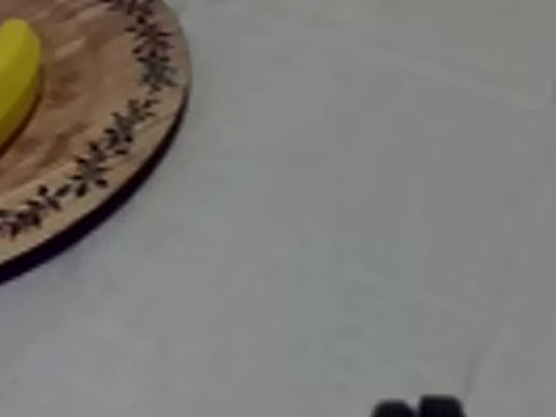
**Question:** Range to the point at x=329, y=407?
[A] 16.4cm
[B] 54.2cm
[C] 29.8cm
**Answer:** C

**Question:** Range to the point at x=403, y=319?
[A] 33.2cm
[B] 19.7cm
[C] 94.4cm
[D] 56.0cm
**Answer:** A

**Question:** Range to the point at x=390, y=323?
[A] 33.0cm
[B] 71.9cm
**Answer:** A

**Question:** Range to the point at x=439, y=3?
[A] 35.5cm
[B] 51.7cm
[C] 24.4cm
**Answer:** B

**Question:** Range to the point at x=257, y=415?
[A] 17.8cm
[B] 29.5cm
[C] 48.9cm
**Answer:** B

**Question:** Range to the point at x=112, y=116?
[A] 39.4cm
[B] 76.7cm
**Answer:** A

